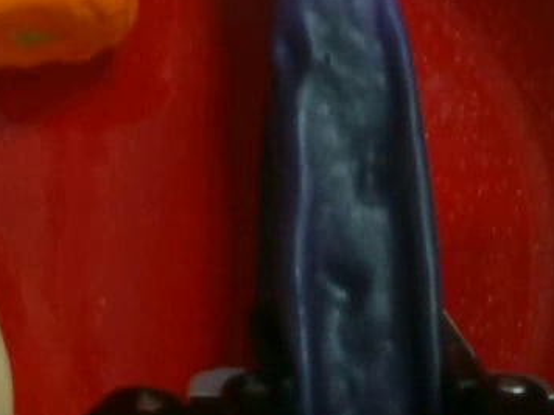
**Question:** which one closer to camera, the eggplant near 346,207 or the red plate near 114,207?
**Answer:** The eggplant

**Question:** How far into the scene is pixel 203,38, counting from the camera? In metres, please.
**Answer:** 0.227 m

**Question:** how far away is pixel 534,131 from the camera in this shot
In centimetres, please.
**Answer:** 22.3 cm

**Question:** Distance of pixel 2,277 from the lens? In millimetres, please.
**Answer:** 220 mm

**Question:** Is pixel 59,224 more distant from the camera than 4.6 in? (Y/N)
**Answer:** Y

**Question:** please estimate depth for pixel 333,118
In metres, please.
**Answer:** 0.160 m

